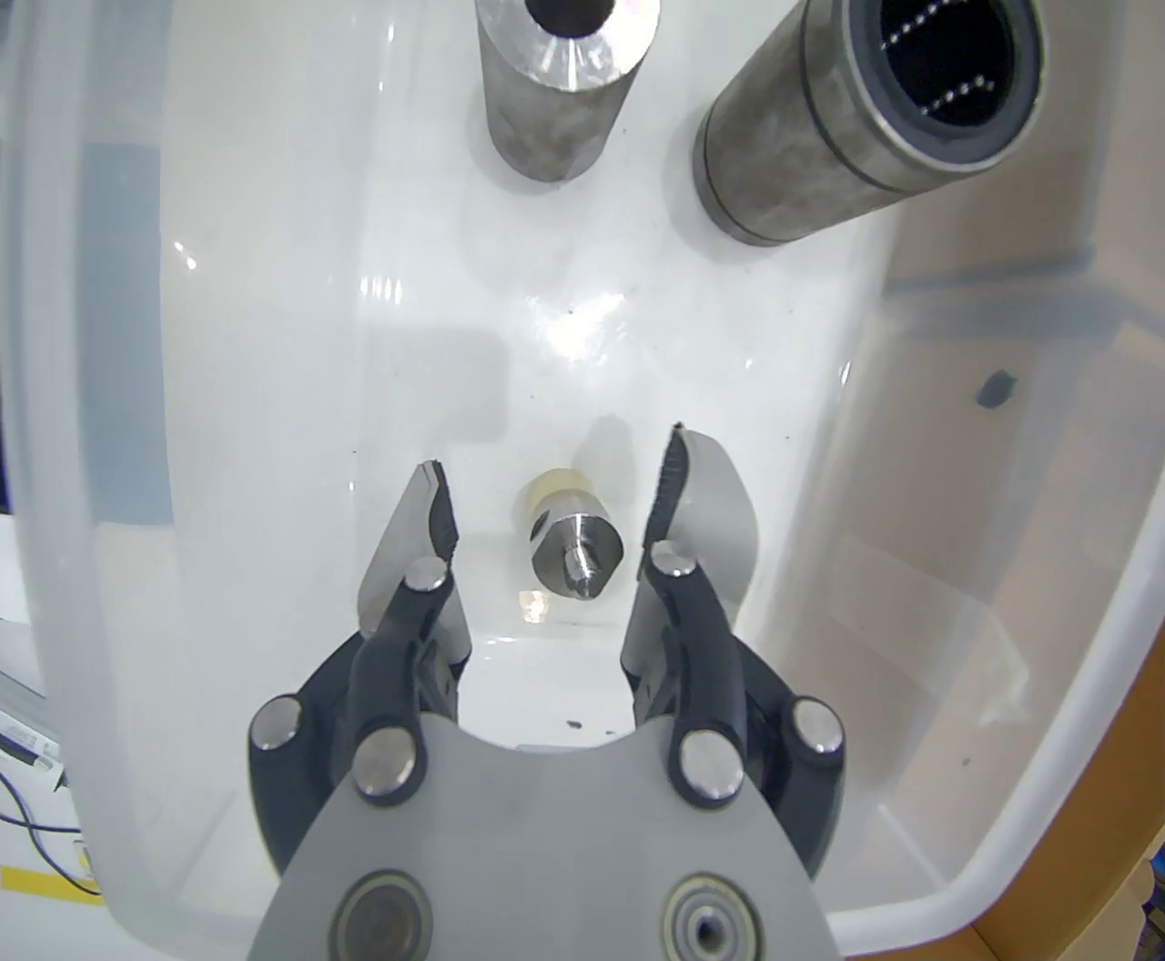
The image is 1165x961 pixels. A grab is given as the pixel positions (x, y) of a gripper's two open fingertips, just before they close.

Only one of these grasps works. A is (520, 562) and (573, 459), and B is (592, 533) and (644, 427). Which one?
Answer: A

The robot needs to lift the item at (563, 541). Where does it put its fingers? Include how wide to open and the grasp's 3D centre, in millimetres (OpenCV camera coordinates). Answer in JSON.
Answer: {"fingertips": [[498, 541], [637, 501]], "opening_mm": 46, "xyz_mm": [-1, 18, 138]}

